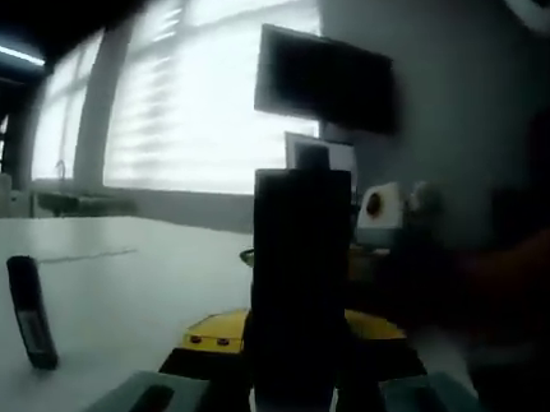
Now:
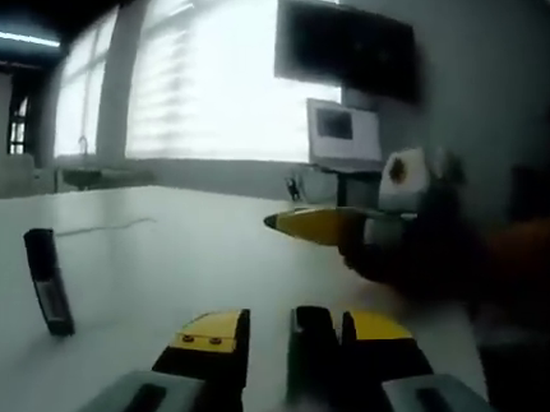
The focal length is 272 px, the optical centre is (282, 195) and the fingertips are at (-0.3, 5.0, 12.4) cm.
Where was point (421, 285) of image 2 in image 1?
[405, 312]
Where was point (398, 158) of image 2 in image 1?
[375, 193]
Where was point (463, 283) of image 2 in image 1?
[447, 309]
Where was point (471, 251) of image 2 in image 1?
[453, 281]
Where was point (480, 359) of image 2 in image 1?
[469, 375]
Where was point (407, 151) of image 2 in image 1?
[383, 185]
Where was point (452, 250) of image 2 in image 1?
[434, 280]
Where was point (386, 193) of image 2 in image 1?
[363, 227]
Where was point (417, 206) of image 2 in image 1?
[394, 240]
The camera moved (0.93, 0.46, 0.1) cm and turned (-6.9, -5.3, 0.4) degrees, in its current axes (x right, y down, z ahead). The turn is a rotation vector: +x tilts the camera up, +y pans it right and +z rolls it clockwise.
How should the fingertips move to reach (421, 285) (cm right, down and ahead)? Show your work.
Match in image 1: (405, 312)
Lens distortion: significant, but it mostly cancels in the depth
Corrected for the turn = (405, 312) rotated by (6.9, 5.3, -0.4) degrees = (431, 278)
Disparity in x = 431 - 421 = 10 px
Pixels from centre = 431 - 282 = 149 px
Depth = (focal length * move right - pixels from centre * move ahead) / disparity = (272 * 0.93 - 149 * 0.1) / 10 = (252.96 - 14.9) / 10 = 238.06 / 10 = 23.8 cm
Right of the camera ≈ 14.1 cm
Down from the camera ≈ 9.1 cm
Offset = (right, down, depth) - fingertips = (14.1, 9.1, 23.8) - (-0.3, 5.0, 12.4) = (14.4, 4.1, 11.4) cm
Is that point where the fingertips would close? no
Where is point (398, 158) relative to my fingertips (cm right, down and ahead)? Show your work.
Match in image 1: (375, 193)
Lens distortion: too large to triangulate
Estimated depth ≈ 25.3 cm
Right of the camera ≈ 11.6 cm
Down from the camera ≈ -3.7 cm
Offset = (right, down, depth) - fingertips = (11.6, -3.7, 25.3) - (-0.3, 5.0, 12.4) = (11.9, -8.7, 12.9) cm
Is that point where the fingertips would close? no
